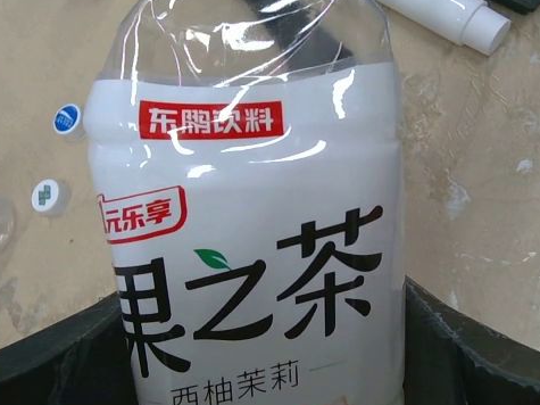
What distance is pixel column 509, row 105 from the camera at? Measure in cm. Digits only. 28.2
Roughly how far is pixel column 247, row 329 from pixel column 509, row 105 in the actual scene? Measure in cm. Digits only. 26.6
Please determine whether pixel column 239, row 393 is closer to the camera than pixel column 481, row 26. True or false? true
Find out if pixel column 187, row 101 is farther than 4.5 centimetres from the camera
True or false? true
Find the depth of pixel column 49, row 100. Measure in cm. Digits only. 43.4
